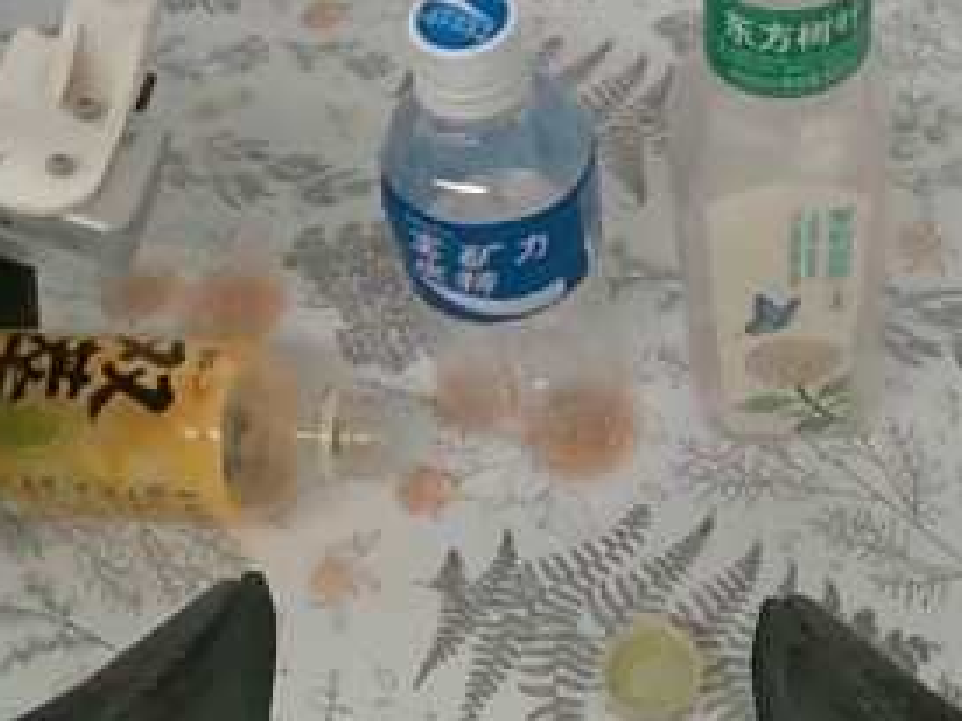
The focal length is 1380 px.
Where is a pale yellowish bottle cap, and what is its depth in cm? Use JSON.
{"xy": [648, 663], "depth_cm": 41.0}
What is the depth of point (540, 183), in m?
0.378
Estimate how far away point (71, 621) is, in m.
0.460
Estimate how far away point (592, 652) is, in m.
0.428
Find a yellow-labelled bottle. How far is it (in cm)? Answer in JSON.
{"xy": [166, 428], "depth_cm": 42.6}
